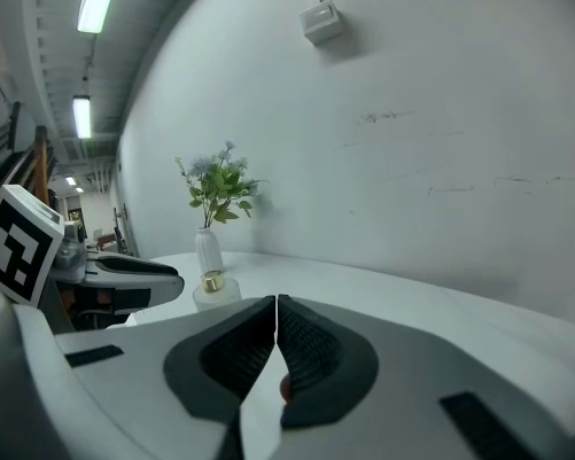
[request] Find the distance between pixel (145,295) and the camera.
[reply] 0.123 metres
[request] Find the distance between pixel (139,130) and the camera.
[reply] 1.110 metres
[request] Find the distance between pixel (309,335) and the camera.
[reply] 0.083 metres
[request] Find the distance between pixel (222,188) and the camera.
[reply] 0.366 metres
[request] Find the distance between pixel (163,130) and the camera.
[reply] 0.780 metres
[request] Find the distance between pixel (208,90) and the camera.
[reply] 0.491 metres
